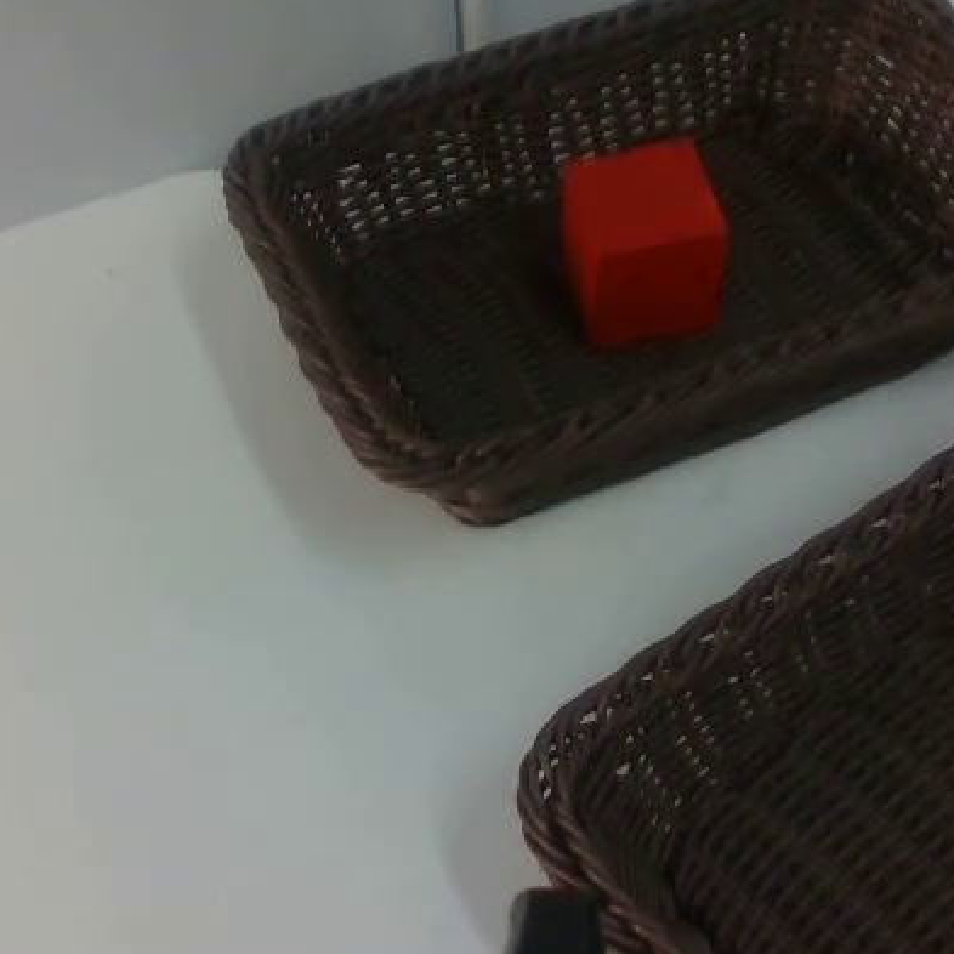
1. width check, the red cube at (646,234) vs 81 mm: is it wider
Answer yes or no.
No.
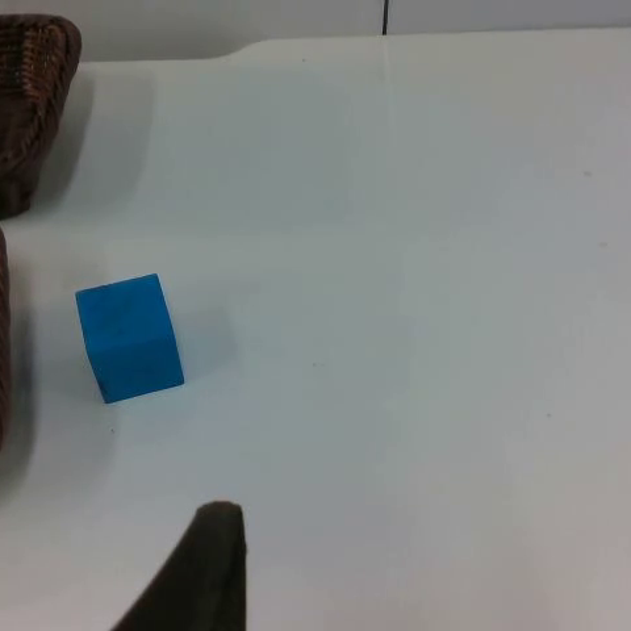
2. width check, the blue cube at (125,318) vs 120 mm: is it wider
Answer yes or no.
No.
